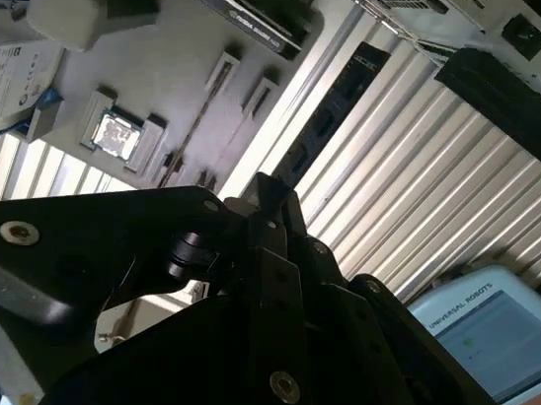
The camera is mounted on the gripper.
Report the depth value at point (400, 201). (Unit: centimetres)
It's 39.2 cm away.
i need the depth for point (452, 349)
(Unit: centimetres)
Depth: 44.8 cm.
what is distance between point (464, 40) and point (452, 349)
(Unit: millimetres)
My estimate is 372 mm.
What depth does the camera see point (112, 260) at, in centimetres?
It's 7.7 cm away.
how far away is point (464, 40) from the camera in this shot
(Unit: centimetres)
19.6 cm from the camera.
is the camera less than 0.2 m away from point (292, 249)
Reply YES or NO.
YES.
